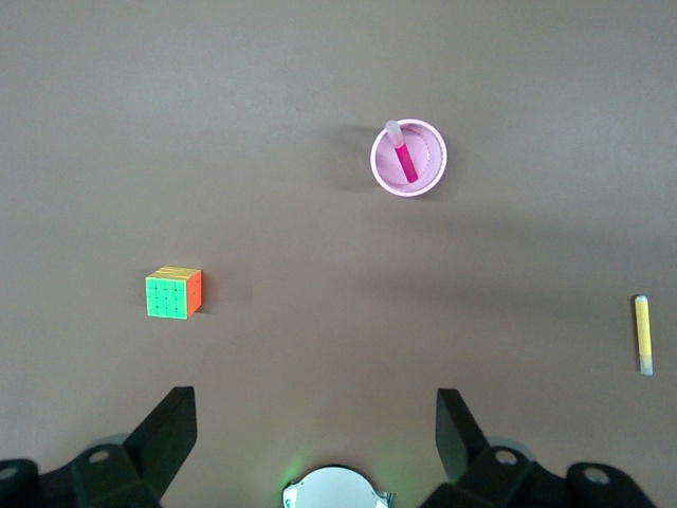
According to the camera on the gripper, do we move up or down to point at the pink marker at <402, 162>? Answer in JSON. -> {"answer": "up"}
Work out how far left or right the pink marker at <402, 162> is from the claw. (in inches) No need to be exact. Answer in JSON. Use signs: + is right. -> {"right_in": 3}
Along the gripper's pointing direction, how far is the fingertip plane from the pink marker at <402, 162> (inches)? No need to be exact. Answer in JSON. -> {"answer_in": 15}
